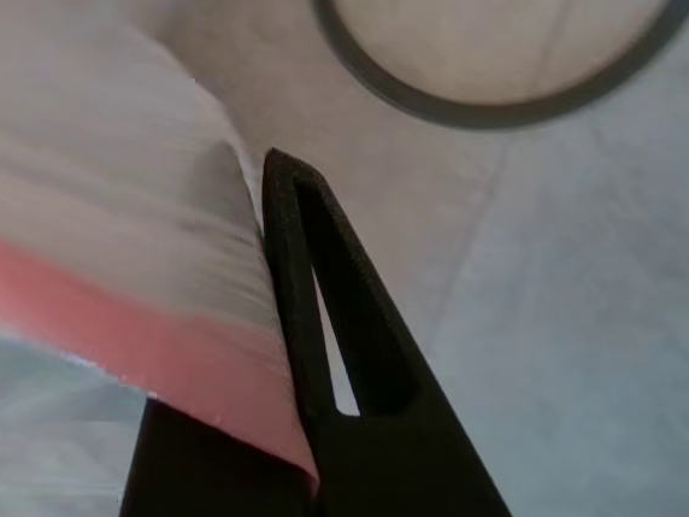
farther item, the spot at pixel <657, 406> vs the spot at pixel <653, 182> - the spot at pixel <657, 406>
the spot at pixel <558, 206> z-depth - 62.6 centimetres
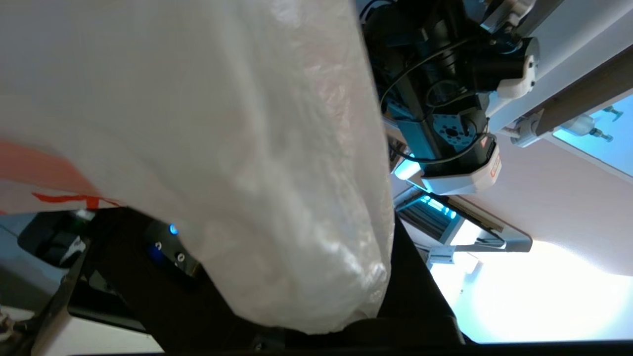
farther item, the spot at pixel <517, 207> vs the spot at pixel <446, 56> - the spot at pixel <517, 207>
the spot at pixel <403, 82> z-depth - 38.2 centimetres
